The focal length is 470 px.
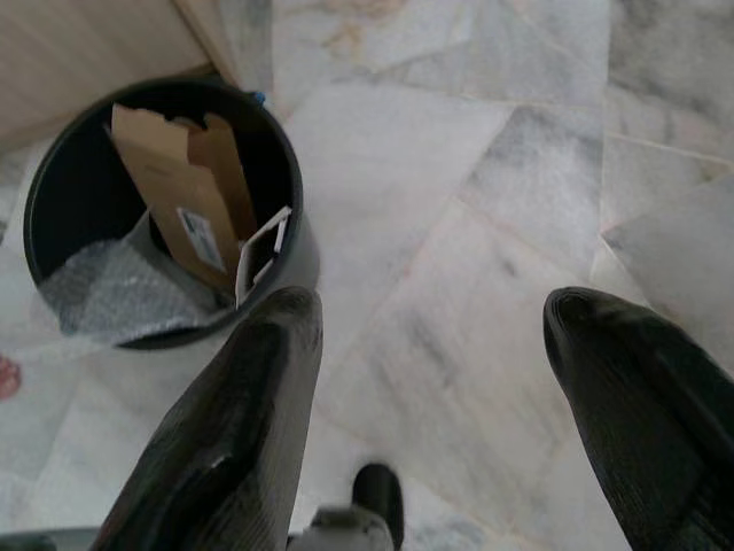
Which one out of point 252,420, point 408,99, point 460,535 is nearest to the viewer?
point 252,420

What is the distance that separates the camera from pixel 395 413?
64.2 centimetres

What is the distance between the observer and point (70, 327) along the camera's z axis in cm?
44.0

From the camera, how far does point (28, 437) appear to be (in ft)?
2.254

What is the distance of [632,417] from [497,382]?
605 mm

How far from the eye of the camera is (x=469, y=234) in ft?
2.253

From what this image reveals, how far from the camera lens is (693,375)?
0.061 metres

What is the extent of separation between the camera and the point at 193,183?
1.608 feet

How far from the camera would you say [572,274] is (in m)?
0.673

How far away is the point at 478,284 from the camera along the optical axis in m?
0.673

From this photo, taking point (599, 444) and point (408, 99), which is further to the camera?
point (408, 99)

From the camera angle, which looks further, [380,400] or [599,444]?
[380,400]

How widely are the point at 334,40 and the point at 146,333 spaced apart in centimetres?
55.4

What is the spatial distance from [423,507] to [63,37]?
788 millimetres

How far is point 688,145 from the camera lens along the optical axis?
69.5 centimetres

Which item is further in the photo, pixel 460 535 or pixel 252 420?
pixel 460 535

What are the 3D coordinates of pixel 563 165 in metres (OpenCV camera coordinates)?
(0.301, -0.159, 0.700)

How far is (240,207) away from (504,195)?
1.275ft

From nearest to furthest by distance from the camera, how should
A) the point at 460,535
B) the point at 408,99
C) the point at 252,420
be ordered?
the point at 252,420
the point at 460,535
the point at 408,99

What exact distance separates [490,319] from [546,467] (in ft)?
0.680

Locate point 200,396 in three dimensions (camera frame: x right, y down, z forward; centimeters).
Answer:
(-2.2, 1.7, 6.2)

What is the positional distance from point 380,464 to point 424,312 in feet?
0.704

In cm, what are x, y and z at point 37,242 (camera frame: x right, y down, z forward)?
(-32.1, -2.8, 45.7)
